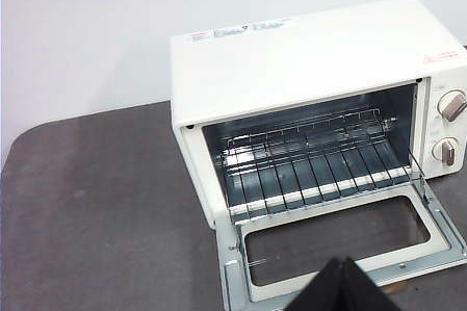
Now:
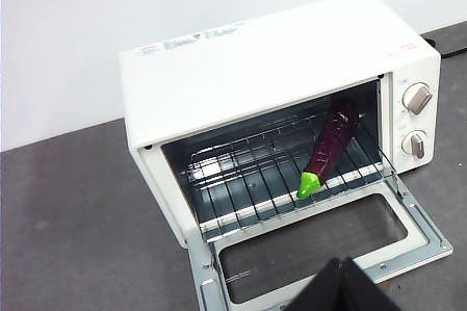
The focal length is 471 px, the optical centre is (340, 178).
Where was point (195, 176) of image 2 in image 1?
[229, 161]
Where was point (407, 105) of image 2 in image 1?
[441, 111]
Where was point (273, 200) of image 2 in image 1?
[301, 191]
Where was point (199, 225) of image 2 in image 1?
[228, 208]
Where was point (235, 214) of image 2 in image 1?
[264, 201]
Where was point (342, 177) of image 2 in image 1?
[371, 176]
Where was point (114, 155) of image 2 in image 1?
[154, 135]
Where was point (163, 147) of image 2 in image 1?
[204, 128]
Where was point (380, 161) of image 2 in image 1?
[409, 165]
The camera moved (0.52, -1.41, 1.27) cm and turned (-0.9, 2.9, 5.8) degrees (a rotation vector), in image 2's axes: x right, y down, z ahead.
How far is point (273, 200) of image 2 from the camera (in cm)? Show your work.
Match in image 1: (301, 191)
Lens distortion: small
Without the rotation = (301, 191) rotated by (0.9, -2.9, -5.8) degrees = (278, 189)
Shift in y = 189 - 200 = -11 px
Pixels from centre = 189 - 178 = 11 px
Depth = (focal length * move down - pixels from centre * move ahead) / shift = (471 * (-1.41) - 11 * 1.27) / (-11) = (-664.11 - 13.97) / (-11) = -678.08 / (-11) = 61.6 cm
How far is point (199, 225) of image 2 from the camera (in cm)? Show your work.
Match in image 1: (228, 208)
Lens distortion: small
Without the rotation = (228, 208) rotated by (0.9, -2.9, -5.8) degrees = (206, 213)
Shift in y = 213 - 225 = -12 px
Pixels from centre = 213 - 178 = 35 px
Depth = (focal length * move down - pixels from centre * move ahead) / shift = (471 * (-1.41) - 35 * 1.27) / (-12) = (-664.11 - 44.45) / (-12) = -708.56 / (-12) = 59.0 cm
